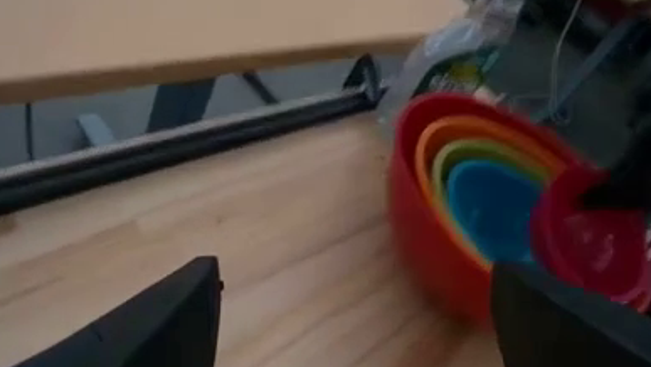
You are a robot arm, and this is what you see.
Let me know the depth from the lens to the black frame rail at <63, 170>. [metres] 0.414 m
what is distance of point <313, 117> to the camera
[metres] 0.606 m
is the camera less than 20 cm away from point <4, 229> no
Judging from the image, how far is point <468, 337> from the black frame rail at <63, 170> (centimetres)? 36.8 cm
